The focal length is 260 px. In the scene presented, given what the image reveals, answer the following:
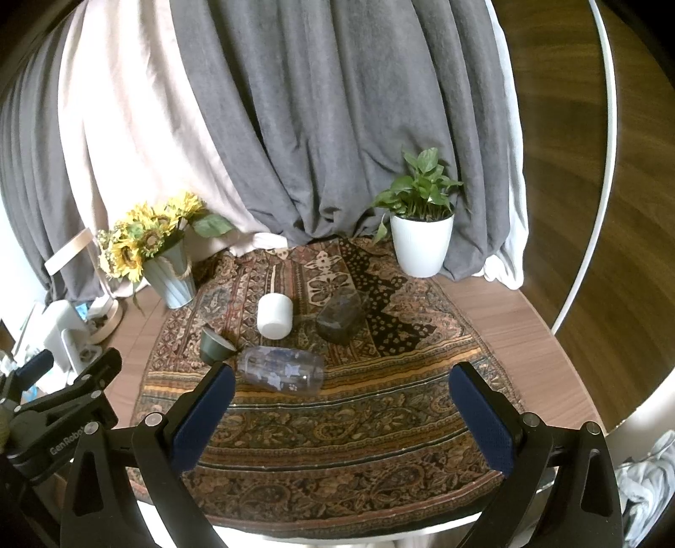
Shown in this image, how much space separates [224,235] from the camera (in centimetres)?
63.6

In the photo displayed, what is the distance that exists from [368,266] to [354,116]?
0.367 m

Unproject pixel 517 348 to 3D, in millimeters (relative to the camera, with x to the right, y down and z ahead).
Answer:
(319, 109, 385)

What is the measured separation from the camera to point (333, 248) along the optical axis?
2.295ft

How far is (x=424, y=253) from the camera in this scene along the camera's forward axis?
20.65 inches

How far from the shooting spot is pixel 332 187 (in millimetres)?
528

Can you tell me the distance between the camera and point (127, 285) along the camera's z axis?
0.661 meters

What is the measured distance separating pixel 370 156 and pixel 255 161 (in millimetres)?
275

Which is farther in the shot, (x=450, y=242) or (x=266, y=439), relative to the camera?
(x=450, y=242)

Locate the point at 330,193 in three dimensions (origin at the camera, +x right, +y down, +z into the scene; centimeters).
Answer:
(-2.3, -20.7, 54.1)

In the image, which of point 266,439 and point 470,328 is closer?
point 266,439

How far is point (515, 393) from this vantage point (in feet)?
1.034

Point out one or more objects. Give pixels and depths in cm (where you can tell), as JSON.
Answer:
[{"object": "white plant pot", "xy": [422, 244], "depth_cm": 50.8}, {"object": "dark glass cup", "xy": [341, 316]}, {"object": "clear printed cup", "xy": [280, 370]}, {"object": "sunflower vase", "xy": [173, 274], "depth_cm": 51.4}, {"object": "white cup", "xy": [275, 315], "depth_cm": 44.7}]

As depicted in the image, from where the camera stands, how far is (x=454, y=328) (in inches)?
17.52

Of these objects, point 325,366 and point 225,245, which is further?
point 225,245

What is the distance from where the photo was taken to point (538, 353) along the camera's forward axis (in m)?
0.365

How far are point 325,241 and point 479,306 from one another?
42.4 cm

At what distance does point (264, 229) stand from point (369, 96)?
0.452m
